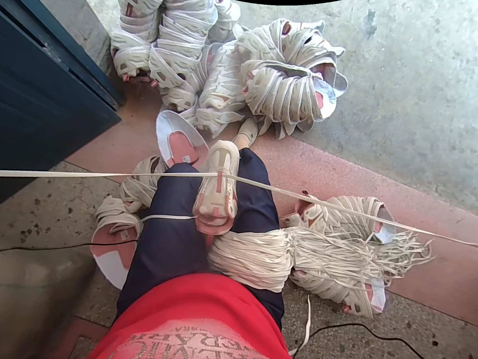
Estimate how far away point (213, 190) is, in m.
0.472
